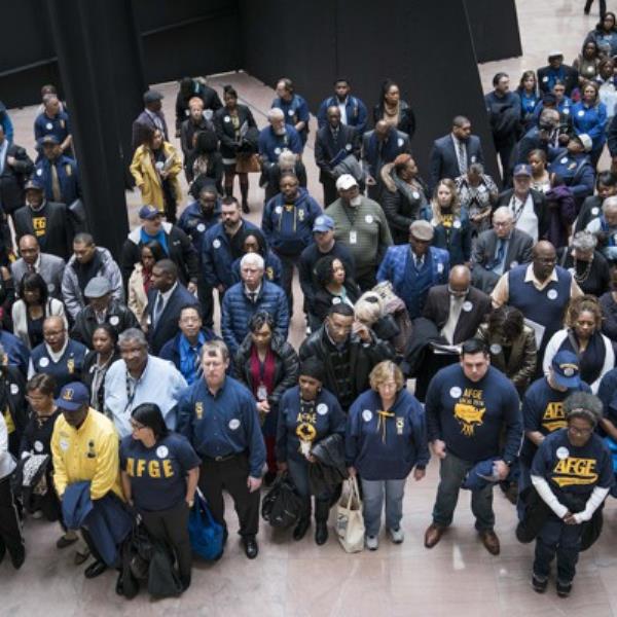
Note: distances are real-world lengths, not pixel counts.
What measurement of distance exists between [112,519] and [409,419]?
214 cm

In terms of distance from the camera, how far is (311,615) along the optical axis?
19.5 feet

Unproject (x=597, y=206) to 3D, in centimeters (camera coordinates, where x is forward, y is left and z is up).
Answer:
(825, -273, 97)

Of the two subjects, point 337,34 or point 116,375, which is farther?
point 337,34

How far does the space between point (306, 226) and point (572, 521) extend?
403cm

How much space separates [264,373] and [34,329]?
213 cm

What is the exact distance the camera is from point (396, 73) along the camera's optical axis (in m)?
11.8

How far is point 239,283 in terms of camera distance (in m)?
7.33

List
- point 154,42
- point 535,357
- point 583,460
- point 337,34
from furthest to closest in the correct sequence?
point 154,42, point 337,34, point 535,357, point 583,460

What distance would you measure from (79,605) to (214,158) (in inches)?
211

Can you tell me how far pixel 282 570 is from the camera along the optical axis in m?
6.35

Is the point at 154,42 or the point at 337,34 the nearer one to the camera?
the point at 337,34

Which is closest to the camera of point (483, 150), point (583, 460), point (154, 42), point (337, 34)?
point (583, 460)

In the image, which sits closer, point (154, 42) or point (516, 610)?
point (516, 610)

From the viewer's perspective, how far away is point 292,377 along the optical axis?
650 centimetres

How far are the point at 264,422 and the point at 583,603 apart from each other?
8.52ft

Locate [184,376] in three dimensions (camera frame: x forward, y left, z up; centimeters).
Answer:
(675, 96, -53)

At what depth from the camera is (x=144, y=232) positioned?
8.12 meters

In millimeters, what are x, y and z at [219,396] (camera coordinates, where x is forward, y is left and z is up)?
(5973, 608, -601)

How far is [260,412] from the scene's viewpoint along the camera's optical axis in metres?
6.54

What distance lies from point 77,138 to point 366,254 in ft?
10.2

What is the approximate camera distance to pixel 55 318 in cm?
656

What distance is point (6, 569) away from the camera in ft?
21.4
